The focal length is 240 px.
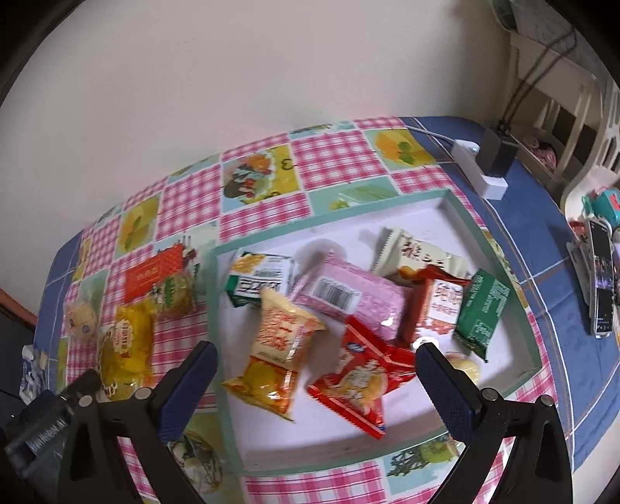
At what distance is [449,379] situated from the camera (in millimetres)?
71

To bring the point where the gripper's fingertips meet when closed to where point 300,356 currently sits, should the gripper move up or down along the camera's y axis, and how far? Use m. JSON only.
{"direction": "down", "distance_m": 0.028}

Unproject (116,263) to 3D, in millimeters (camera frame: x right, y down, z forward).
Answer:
(-352, -16, 316)

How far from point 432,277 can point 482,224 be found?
0.160 m

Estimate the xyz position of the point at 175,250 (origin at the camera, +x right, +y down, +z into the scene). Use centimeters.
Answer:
(-19.4, -3.1, 29.4)

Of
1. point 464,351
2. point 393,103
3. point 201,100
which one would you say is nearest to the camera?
point 464,351

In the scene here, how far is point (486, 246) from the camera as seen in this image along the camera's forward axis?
8.12 inches

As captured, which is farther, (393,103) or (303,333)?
(393,103)

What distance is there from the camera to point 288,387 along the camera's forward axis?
16.8 cm

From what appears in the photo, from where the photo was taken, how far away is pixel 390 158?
0.326 m

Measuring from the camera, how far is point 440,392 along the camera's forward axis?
76 mm

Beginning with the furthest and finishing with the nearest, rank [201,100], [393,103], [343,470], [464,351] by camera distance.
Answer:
[393,103]
[201,100]
[464,351]
[343,470]

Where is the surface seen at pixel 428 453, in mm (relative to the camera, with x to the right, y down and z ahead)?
(101, 159, 147)

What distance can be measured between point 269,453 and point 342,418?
0.075m

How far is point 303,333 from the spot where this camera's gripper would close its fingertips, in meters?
0.055

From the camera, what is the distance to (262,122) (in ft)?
1.172

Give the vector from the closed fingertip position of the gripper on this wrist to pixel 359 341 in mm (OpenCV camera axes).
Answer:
(33, 14, 39)

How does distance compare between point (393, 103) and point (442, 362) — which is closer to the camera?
point (442, 362)

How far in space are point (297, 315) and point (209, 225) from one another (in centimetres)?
20.3

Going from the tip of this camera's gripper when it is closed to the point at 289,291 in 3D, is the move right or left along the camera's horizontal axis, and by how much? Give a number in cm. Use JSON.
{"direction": "left", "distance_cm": 2.4}

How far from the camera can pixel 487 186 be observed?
25.0 cm

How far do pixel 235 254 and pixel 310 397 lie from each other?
16.3 centimetres

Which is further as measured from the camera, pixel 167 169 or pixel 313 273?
pixel 167 169

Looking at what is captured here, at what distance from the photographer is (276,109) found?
343mm

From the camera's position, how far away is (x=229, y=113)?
0.328 m

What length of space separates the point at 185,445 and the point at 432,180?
0.452 meters

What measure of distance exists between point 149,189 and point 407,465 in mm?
581
